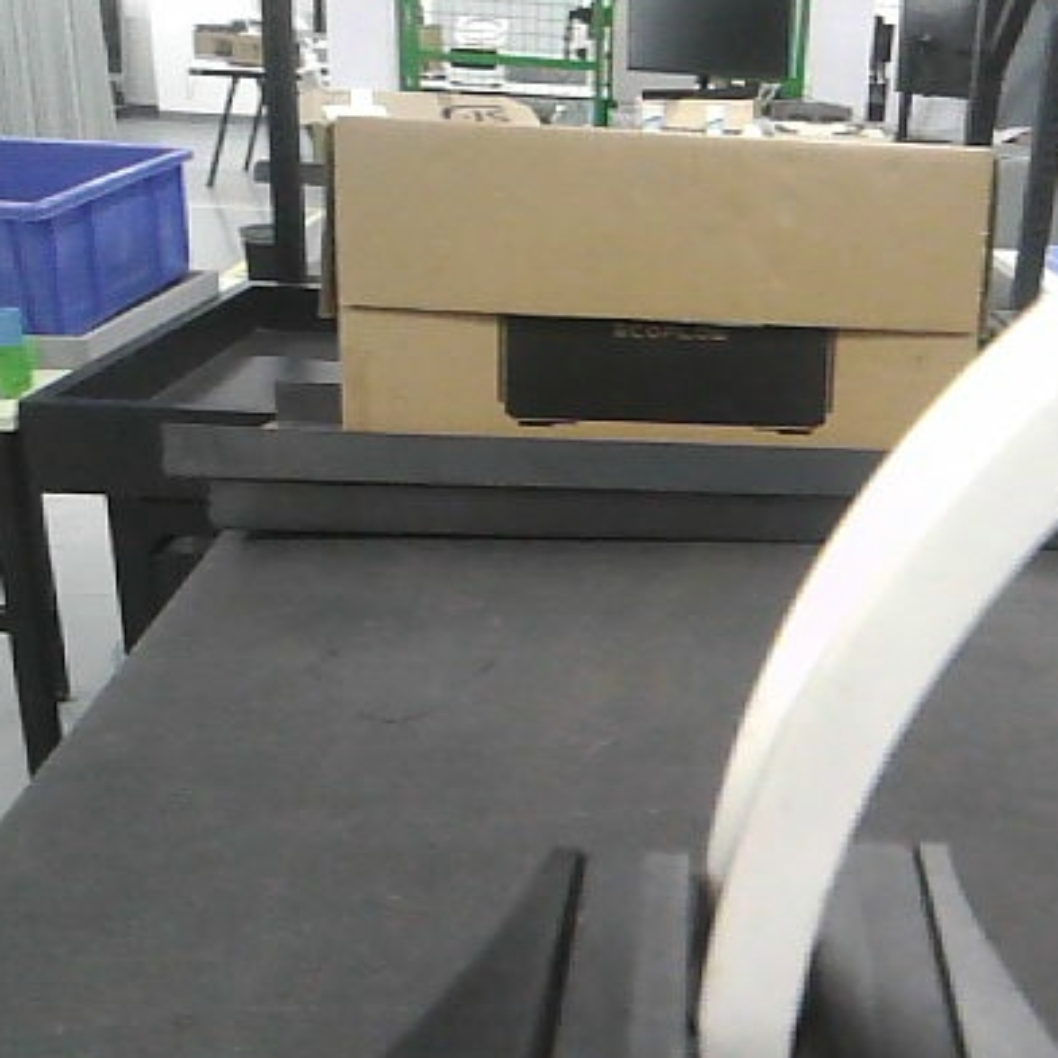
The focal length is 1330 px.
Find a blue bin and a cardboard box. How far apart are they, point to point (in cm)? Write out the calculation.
Blue bin: pixel (66, 230), depth ~ 137.7 cm
Cardboard box: pixel (605, 284), depth ~ 94.4 cm
Gap across the image ~ 60.7 cm
Depth gap = 137.7 - 94.4 = 43.3 cm
Distance = sqrt(gap across the image**2 + depth gap**2) = sqrt(60.7**2 + 43.3**2) = 74.6 cm
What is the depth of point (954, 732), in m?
0.752
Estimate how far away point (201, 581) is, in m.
0.898
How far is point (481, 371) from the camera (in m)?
0.958
